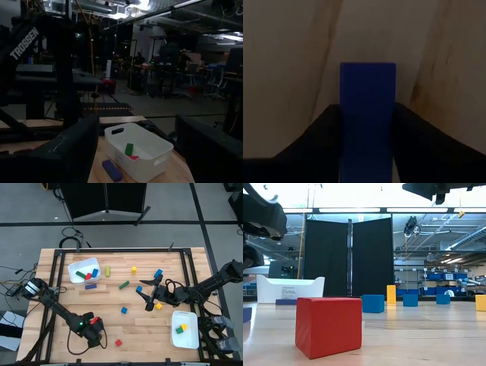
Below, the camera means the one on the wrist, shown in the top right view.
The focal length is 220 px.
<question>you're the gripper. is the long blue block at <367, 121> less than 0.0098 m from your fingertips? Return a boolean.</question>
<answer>False</answer>
